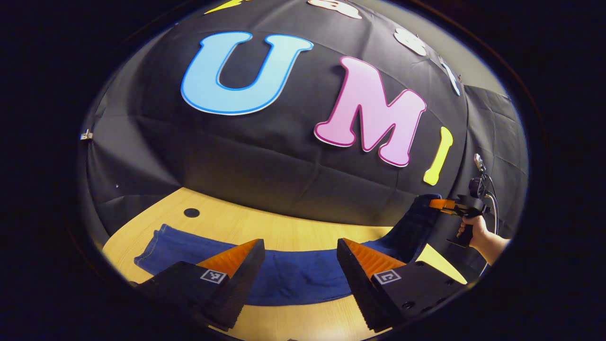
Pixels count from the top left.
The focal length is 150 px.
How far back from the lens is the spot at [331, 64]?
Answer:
0.285 m
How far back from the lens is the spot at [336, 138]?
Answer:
0.369 m
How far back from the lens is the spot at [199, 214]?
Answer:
0.372 m
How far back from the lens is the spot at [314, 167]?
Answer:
0.409 m
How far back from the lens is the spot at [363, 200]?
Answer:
0.485 m
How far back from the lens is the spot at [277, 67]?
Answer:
0.277 m
